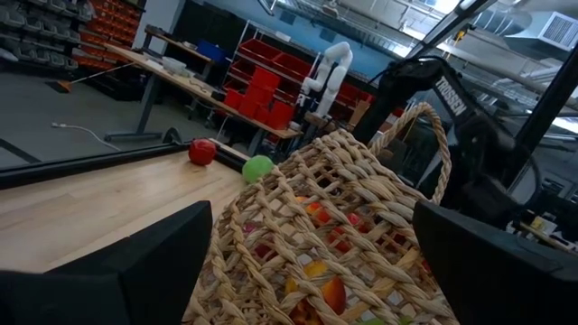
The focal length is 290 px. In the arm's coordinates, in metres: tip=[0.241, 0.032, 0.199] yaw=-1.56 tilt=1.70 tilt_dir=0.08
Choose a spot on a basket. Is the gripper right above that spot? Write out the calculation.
Basket: pixel (392, 298)
Where the gripper would land: below the image
Error right in the image ≈ 0.067 m
Error up in the image ≈ 0.036 m
Image right, in the arm's axes = (cos(yaw), sin(yaw)) = (cos(-1.56), sin(-1.56)) = (0.011, -1.000)
Image up, in the arm's axes = (-sin(yaw), cos(yaw)) = (1.000, 0.011)
Move = error right × image right + error up × image up = 0.067 × (0.011, -1.000) + 0.036 × (1.000, 0.011) = (0.037, -0.067) m
Goal = tip + move = (0.241, 0.032) + (0.037, -0.067) = (0.278, -0.035) m
Distance to move = √(0.037² + (-0.067)²) = 0.077 m
Lined up (within 0.02 m)? 0.077 ≥ 0.02, so no
